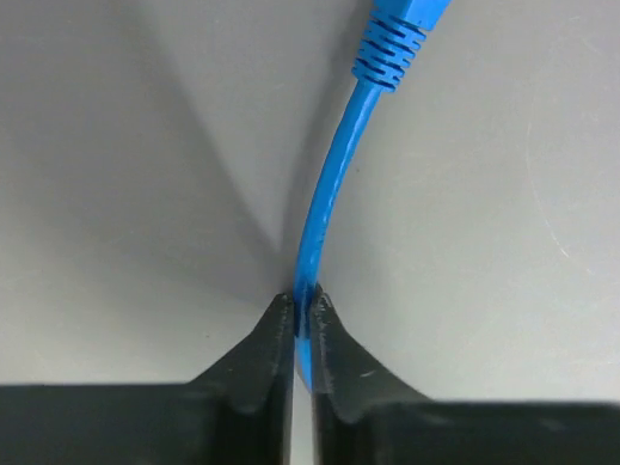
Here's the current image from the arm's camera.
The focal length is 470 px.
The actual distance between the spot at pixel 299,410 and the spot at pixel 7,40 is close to 14.8 cm.
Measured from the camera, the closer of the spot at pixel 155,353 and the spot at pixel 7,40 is the spot at pixel 7,40.
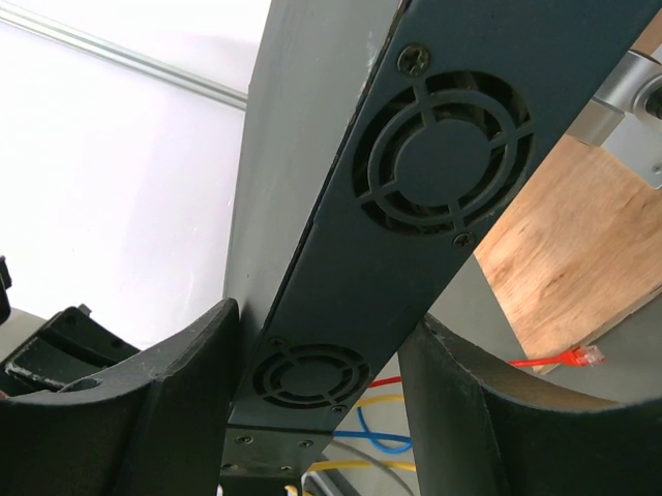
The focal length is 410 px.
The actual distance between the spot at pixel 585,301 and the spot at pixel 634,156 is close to 12.5 cm.
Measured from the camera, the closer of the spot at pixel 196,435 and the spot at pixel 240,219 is the spot at pixel 196,435.
